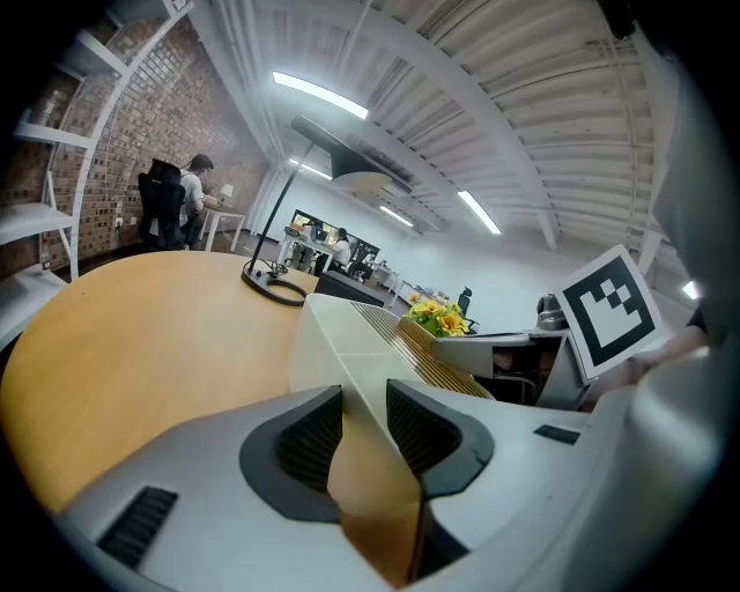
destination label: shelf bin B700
Which is nearer to us in this shot, the surface at (208, 312) or the point @ (346, 345)?
Answer:
point @ (346, 345)
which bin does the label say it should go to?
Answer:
bin B700
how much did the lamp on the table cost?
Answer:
i can't tell the lamp's price from a photo.
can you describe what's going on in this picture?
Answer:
it's a wide, fisheye-style view of an open workspace with a brick wall on one side and a white beamed ceiling with strip lights. a gripper in the foreground is holding a pale object over a round-edged table, with a lamp standing on it. a few people are in the background, including one seated at a desk near the brick wall.
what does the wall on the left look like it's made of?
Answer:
it looks like it's made of brick.
Please compute the straight-line distance between the surface at (448, 282) and the surface at (280, 322). Answer in cm. Number only.
Answer:
449.5
How far away does the surface at (448, 282) sit from the point where this was shot? Answer in cm. Number only.
Answer:
427.2
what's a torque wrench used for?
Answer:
it's used to tighten bolts or nuts to a specific torque.
How far do you reckon the surface at (429, 164) is from the point @ (346, 345)? Answer in cm. Number only.
Answer:
369.2
